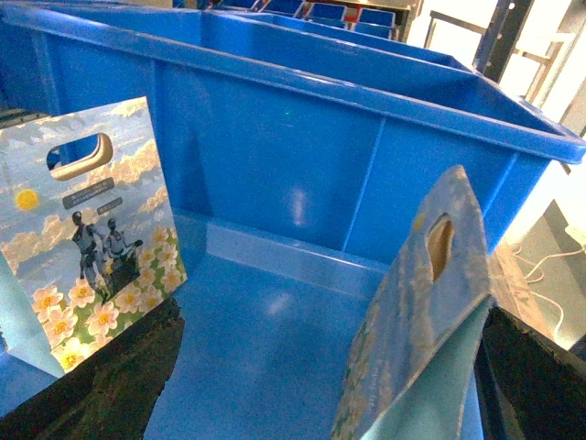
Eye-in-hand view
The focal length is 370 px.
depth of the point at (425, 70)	58 centimetres
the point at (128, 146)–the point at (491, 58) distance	69 centimetres
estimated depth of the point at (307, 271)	35 centimetres
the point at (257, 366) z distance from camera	28 centimetres
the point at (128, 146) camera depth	25 centimetres
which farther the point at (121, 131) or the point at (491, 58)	the point at (491, 58)
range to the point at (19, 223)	19 centimetres
